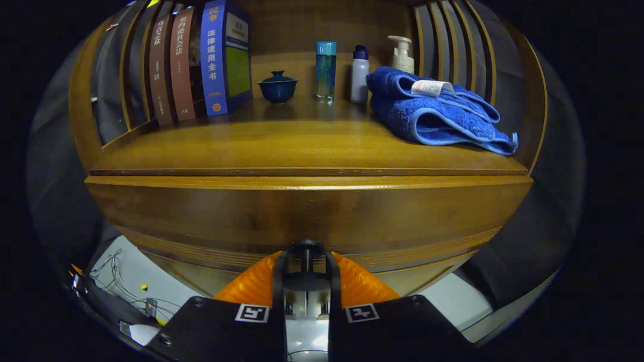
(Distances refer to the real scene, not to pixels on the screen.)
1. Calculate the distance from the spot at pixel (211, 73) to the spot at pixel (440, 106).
Roughly 319 mm.
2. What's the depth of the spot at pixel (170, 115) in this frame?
Roughly 236 mm.
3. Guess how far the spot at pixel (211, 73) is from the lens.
Roughly 225 mm.
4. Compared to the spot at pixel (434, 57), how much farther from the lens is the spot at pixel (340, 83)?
Roughly 148 mm.
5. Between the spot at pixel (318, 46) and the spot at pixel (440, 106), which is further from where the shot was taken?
The spot at pixel (318, 46).
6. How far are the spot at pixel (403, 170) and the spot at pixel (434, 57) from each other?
Roughly 389 mm.
